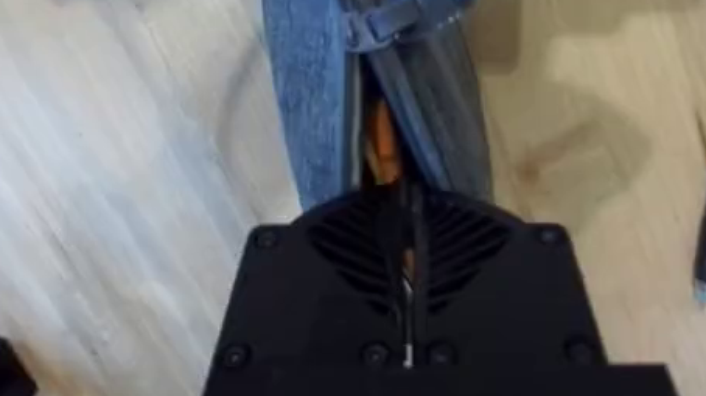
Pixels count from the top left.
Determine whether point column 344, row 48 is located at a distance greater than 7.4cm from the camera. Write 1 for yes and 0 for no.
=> 1
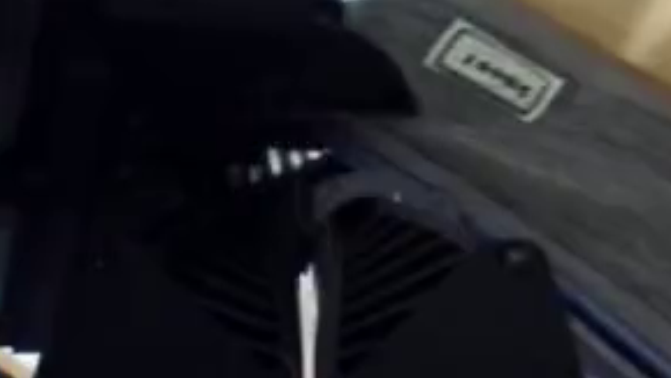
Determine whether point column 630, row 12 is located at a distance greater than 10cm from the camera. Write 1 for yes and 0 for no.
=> 1
